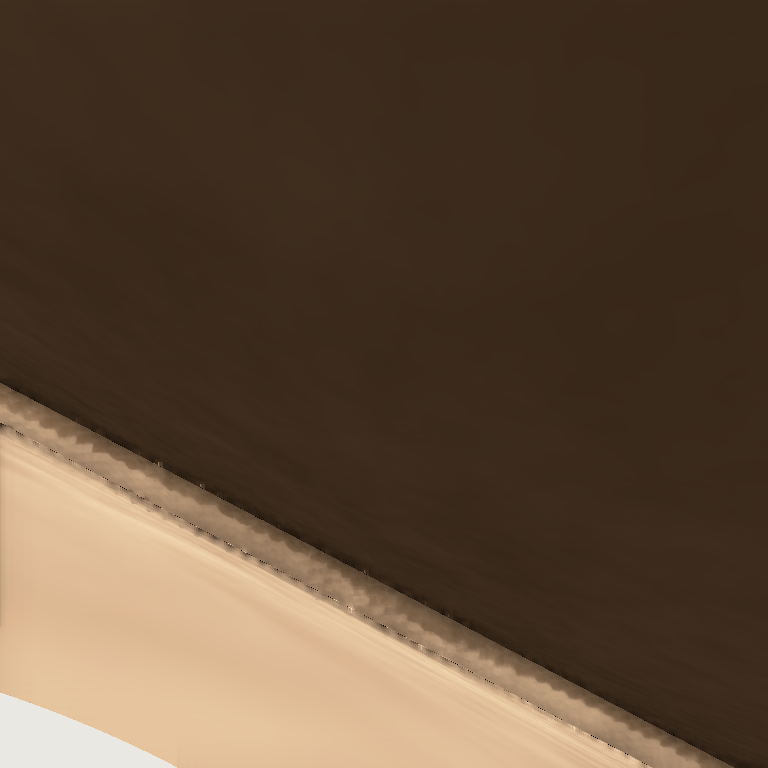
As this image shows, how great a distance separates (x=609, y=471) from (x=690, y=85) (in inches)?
5.81

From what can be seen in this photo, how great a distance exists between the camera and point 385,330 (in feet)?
0.531

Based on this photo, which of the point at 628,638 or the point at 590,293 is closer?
the point at 590,293

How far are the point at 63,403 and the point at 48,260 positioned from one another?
0.891 metres

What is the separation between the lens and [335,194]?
0.386ft

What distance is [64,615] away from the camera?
0.069 feet

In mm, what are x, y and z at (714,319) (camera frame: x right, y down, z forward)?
(83, -16, 99)

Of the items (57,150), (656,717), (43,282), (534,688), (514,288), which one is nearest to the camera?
(514,288)

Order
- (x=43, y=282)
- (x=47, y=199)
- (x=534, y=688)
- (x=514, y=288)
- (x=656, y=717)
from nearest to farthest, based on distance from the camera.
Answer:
(x=514, y=288) < (x=47, y=199) < (x=43, y=282) < (x=656, y=717) < (x=534, y=688)

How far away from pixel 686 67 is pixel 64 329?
476mm

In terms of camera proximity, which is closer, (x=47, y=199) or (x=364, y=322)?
(x=364, y=322)

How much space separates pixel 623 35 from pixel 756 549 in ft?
0.694

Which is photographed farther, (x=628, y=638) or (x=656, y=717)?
(x=656, y=717)

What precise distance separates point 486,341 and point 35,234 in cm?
26.7

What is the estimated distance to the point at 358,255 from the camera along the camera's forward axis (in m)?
0.134

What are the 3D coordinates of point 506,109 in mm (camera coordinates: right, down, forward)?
(25, -57, 82)

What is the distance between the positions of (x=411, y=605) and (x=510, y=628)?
0.489 m

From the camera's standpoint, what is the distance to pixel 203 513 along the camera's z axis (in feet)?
3.933

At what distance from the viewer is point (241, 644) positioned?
0.116 feet

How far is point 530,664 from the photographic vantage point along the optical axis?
3.880 feet

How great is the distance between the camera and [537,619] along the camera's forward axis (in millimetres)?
561

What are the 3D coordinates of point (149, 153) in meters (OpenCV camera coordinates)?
(-0.081, -0.080, 0.137)

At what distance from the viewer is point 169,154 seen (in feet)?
0.438
